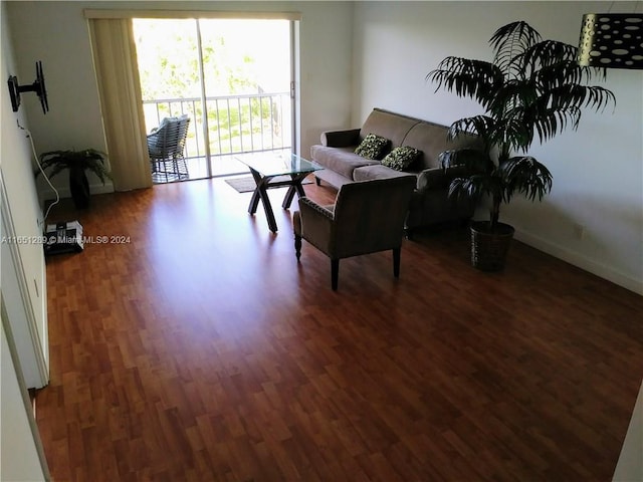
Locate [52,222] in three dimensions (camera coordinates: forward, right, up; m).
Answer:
(5.12, -2.64, 0.18)

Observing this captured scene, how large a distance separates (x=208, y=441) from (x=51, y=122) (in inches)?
174

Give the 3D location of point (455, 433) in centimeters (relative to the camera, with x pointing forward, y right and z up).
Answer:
(247, 63, -91)

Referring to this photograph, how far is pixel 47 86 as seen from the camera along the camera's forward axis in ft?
17.6

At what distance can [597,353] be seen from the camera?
121 inches

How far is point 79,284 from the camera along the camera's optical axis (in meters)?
3.88

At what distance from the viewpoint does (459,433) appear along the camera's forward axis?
2467 millimetres

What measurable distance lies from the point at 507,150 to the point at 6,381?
330cm

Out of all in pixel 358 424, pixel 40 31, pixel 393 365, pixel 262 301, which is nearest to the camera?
pixel 358 424

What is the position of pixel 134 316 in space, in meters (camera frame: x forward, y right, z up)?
(3.45, -1.24, -0.50)

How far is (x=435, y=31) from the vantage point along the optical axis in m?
5.27

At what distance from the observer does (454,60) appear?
3.83 metres

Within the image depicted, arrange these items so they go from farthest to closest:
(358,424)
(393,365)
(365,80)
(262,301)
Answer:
(365,80) → (262,301) → (393,365) → (358,424)

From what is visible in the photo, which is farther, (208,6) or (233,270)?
(208,6)

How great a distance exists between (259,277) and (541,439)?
225 centimetres

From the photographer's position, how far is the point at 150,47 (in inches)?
255

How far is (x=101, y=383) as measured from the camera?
280 centimetres

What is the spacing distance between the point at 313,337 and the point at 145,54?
4845mm

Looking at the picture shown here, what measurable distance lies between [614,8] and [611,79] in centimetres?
46

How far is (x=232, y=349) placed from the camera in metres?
3.10

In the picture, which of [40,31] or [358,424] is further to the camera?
[40,31]

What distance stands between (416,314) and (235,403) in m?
1.40
